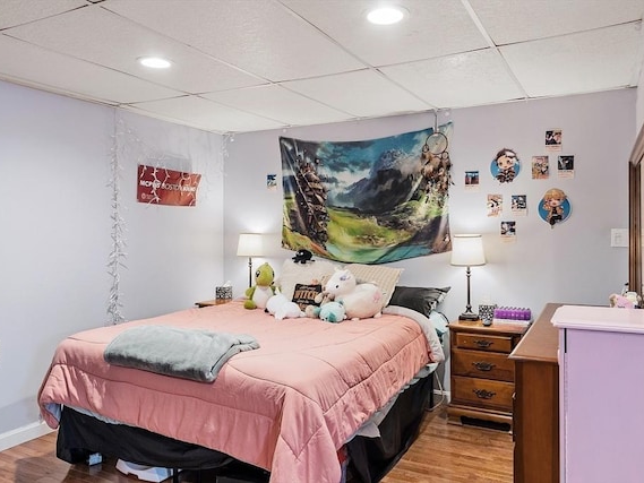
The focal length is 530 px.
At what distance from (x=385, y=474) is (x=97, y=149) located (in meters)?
2.89

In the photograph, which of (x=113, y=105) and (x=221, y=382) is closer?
(x=221, y=382)

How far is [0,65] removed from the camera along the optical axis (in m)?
2.93

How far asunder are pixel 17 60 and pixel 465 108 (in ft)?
9.49

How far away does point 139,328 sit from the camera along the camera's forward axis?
2.76m

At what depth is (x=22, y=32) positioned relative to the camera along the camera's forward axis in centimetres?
243

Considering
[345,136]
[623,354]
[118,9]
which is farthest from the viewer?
[345,136]

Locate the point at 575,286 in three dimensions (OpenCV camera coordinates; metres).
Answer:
(1.74, 0.31, 3.63)

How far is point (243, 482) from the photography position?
7.97ft

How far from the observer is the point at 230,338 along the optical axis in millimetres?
2568

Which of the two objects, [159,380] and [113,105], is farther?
[113,105]

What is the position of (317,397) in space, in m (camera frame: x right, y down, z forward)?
(-0.02, 0.65, 2.21)

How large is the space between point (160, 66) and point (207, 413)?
1839mm

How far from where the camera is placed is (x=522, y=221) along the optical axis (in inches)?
149

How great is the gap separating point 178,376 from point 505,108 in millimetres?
2877

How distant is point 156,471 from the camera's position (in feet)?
8.97

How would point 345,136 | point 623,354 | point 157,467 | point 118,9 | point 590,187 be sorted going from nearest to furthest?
point 623,354, point 118,9, point 157,467, point 590,187, point 345,136

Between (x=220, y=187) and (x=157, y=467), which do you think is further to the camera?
(x=220, y=187)

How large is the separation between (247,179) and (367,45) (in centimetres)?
255

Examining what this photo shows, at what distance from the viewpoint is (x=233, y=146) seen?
499cm

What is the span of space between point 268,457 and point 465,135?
2.77 metres

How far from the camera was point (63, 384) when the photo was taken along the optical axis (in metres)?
2.81

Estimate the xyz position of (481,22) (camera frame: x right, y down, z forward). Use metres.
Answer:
(0.69, -0.95, 2.29)
